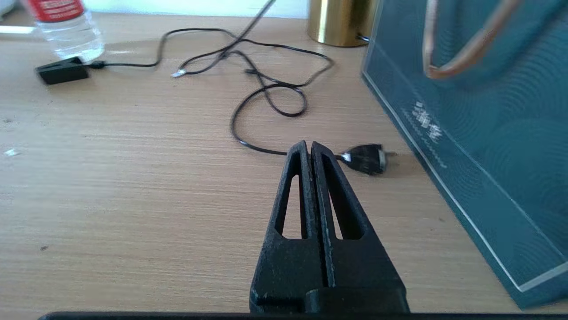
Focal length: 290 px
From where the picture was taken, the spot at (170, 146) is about 322 millimetres away.
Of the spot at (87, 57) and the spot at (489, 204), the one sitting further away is the spot at (87, 57).
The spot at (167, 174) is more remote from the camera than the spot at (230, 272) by 67 millimetres.
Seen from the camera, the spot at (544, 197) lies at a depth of 187 millimetres.
